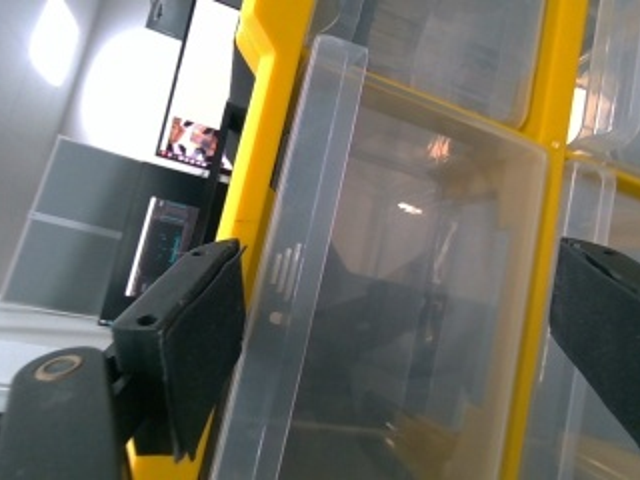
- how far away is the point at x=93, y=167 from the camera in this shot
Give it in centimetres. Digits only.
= 166.6
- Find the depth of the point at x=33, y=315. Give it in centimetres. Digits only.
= 152.4
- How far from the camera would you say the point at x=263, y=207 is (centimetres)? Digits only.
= 10.8
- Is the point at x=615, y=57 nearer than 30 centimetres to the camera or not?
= yep
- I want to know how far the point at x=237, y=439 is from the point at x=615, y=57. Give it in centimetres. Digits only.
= 16.3
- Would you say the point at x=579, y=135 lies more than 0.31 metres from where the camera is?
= nope
